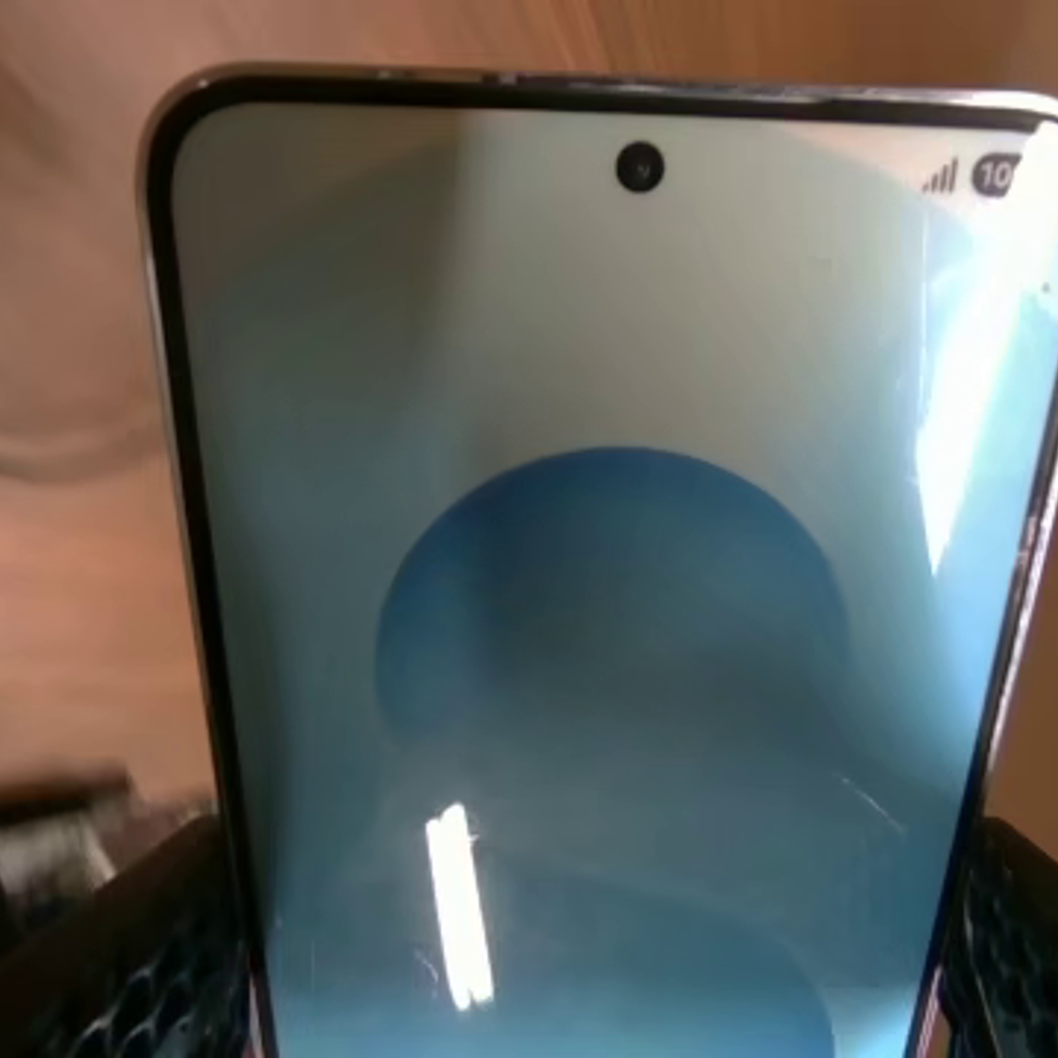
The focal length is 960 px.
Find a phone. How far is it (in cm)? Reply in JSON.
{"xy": [627, 342], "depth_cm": 7.2}
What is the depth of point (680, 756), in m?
0.085
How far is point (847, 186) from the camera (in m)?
0.067
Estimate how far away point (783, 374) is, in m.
0.073
